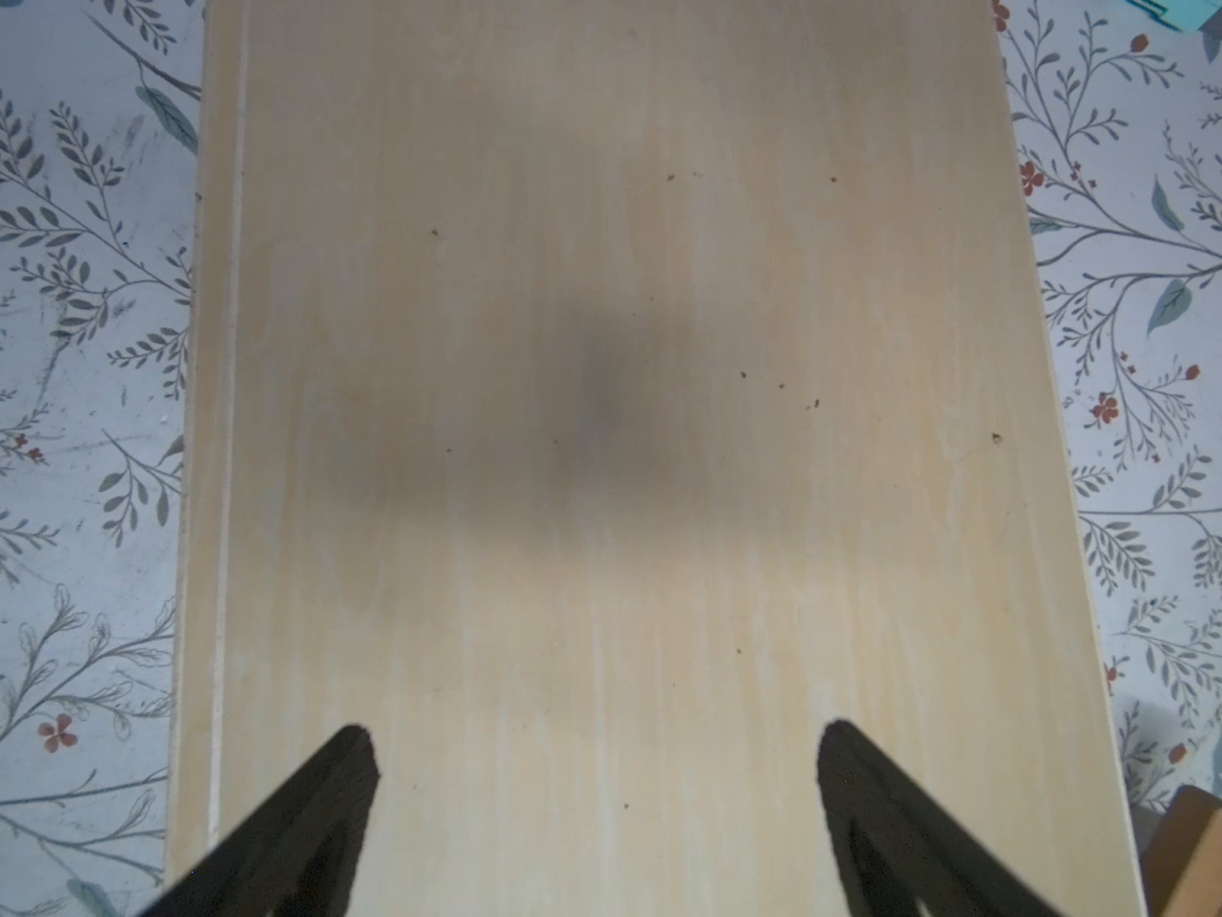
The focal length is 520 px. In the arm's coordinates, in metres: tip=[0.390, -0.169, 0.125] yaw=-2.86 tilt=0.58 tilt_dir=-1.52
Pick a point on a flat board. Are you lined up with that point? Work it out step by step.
Flat board: pixel (613, 396)
Spot straight below the gripper: (563, 655)
Error right in the image ≈ 0.018 m
Error up in the image ≈ 0.076 m
Image right, in the arm's axes = (cos(yaw), sin(yaw)) = (cos(-2.86), sin(-2.86)) = (-0.961, -0.278)
Image up, in the arm's axes = (-sin(yaw), cos(yaw)) = (0.278, -0.961)
Move = error right × image right + error up × image up = 0.018 × (-0.961, -0.278) + 0.076 × (0.278, -0.961) = (0.004, -0.078) m
Target = tip + move = (0.390, -0.169) + (0.004, -0.078) = (0.394, -0.247) m
Distance to move = √(0.004² + (-0.078)²) = 0.078 m
Lined up (within 0.02 m)? 0.078 ≥ 0.02, so no
